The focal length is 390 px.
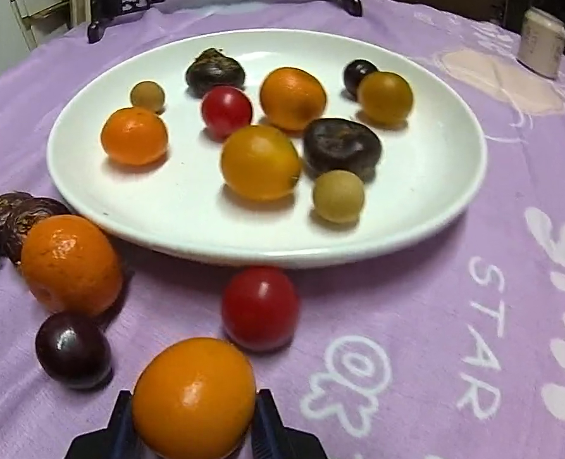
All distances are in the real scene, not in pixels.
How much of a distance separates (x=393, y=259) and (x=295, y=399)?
3.21 inches

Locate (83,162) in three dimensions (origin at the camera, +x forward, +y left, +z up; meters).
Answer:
(0.198, 0.110, 0.042)

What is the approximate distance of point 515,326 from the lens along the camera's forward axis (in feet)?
0.505

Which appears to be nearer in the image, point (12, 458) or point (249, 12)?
point (12, 458)

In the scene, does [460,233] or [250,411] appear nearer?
[250,411]

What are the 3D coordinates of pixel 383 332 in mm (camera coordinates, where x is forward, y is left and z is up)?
(150, -42, -40)

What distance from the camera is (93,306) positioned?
132 millimetres

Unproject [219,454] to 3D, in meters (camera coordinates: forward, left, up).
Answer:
(0.093, 0.016, -0.061)

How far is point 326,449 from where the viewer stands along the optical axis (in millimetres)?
116

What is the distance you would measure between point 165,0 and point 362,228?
529 millimetres

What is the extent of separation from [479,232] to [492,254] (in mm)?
15

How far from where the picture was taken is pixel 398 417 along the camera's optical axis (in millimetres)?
125

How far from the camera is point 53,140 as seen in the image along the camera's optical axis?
0.190 meters

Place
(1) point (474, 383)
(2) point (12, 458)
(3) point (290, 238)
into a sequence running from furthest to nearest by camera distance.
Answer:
(3) point (290, 238)
(1) point (474, 383)
(2) point (12, 458)

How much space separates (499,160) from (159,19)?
45.1 centimetres

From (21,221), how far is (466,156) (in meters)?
0.230

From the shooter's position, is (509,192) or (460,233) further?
(509,192)

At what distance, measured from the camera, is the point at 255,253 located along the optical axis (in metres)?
0.131

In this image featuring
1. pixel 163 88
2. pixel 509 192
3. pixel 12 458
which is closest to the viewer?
pixel 12 458

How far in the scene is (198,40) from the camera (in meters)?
0.296

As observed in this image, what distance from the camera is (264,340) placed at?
0.420 feet

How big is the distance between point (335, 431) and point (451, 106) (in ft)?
0.683

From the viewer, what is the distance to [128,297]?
0.511ft
